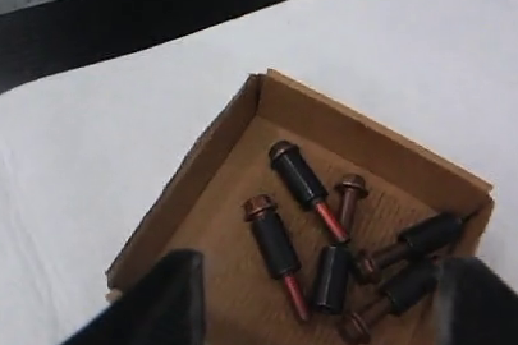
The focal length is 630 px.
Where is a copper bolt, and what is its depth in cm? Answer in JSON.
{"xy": [351, 187], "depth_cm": 36.9}
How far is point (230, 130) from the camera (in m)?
0.371
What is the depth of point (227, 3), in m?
0.432
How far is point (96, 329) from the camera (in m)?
0.086
